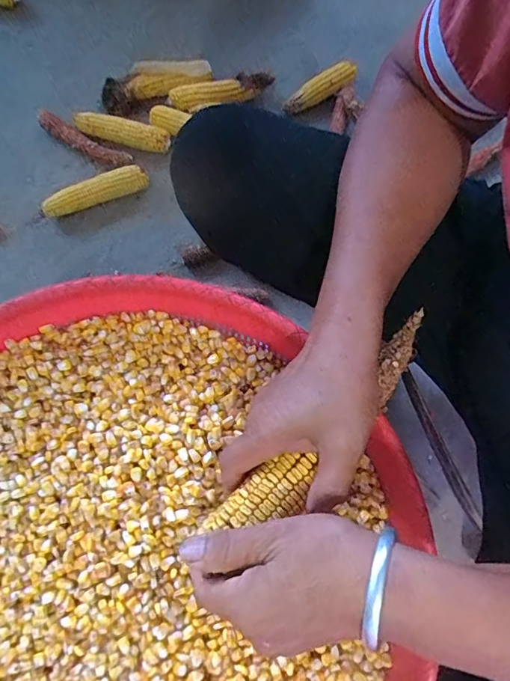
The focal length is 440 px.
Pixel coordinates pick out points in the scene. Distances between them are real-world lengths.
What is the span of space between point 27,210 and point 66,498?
2.370 feet

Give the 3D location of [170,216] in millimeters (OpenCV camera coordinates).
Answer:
(-164, -241, 849)

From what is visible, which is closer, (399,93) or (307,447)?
(307,447)

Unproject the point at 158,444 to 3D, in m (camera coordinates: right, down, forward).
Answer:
(-0.080, 0.086, 0.362)

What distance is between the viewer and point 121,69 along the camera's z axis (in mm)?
1127

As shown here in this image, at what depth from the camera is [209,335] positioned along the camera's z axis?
1.313 feet

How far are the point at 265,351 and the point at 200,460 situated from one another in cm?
11.0

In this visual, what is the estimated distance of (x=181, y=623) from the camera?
34.2 centimetres

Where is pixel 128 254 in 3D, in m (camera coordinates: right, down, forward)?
(-0.246, -0.169, 0.851)

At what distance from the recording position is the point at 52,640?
33.9 cm

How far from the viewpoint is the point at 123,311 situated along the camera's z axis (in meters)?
0.39

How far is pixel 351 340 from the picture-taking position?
28.0 centimetres

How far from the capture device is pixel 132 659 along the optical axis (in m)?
0.33

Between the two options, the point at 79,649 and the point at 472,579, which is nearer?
the point at 472,579

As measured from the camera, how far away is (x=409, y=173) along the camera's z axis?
31.6cm

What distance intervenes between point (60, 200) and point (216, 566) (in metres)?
0.77

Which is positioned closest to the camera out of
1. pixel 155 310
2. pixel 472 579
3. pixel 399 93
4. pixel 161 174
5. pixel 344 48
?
pixel 472 579

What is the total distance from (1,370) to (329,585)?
1.048 ft

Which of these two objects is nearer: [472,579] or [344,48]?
[472,579]

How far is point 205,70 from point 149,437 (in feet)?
2.69

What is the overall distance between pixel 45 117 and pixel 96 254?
0.848ft

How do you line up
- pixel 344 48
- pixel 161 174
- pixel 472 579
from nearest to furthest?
pixel 472 579
pixel 161 174
pixel 344 48

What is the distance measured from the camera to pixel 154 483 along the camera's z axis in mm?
353
